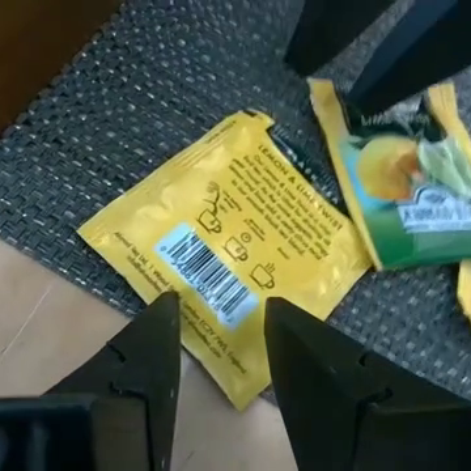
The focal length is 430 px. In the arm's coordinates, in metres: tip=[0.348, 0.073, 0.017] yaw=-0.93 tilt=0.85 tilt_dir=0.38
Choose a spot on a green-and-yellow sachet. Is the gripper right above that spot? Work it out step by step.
Green-and-yellow sachet: pixel (408, 177)
Spot straight below the gripper: (223, 317)
Offset right in the picture ≈ 0.068 m
Offset up in the picture ≈ 0.053 m
Picture right, in the arm's axes = (cos(yaw), sin(yaw)) = (cos(-0.93), sin(-0.93)) = (0.598, -0.802)
Picture up, in the arm's axes = (-sin(yaw), cos(yaw)) = (0.802, 0.598)
Move = offset right × picture right + offset up × picture up = 0.068 × (0.598, -0.802) + 0.053 × (0.802, 0.598) = (0.083, -0.023) m
Goal = tip + move = (0.348, 0.073) + (0.083, -0.023) = (0.431, 0.050) m
Distance to move = √(0.083² + (-0.023)²) = 0.086 m
Lined up (within 0.02 m)? 0.086 ≥ 0.02, so no
